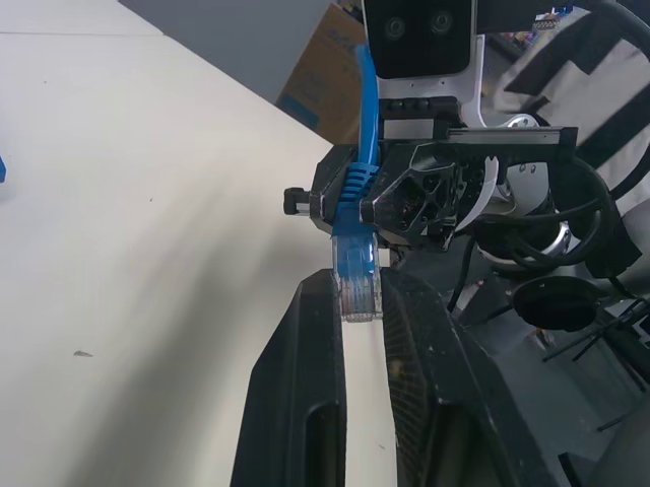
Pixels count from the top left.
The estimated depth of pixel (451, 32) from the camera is 13.9 cm.
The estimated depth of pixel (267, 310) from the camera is 24.4 cm.
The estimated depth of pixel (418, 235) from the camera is 13.4 cm.
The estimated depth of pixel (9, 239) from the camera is 18.0 cm.
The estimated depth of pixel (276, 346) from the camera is 6.9 cm.
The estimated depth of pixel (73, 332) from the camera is 16.6 cm.
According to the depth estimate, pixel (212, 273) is 24.1 cm from the camera.
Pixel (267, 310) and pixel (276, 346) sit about 17.9 cm from each other.
